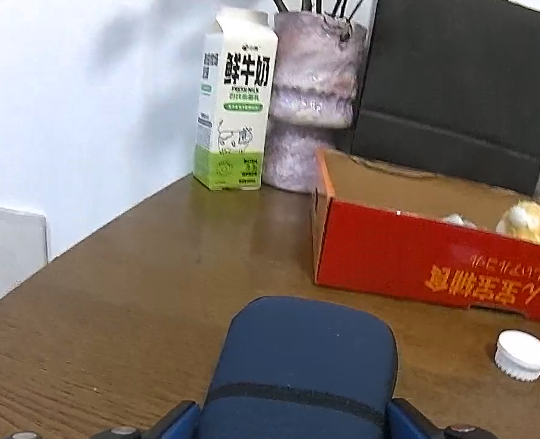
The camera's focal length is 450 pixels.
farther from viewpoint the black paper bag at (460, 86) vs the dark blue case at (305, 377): the black paper bag
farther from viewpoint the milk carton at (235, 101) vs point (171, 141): point (171, 141)
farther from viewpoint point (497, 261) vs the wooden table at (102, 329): point (497, 261)
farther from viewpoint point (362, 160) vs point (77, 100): point (77, 100)
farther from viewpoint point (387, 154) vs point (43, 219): point (43, 219)
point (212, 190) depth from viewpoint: 568 mm
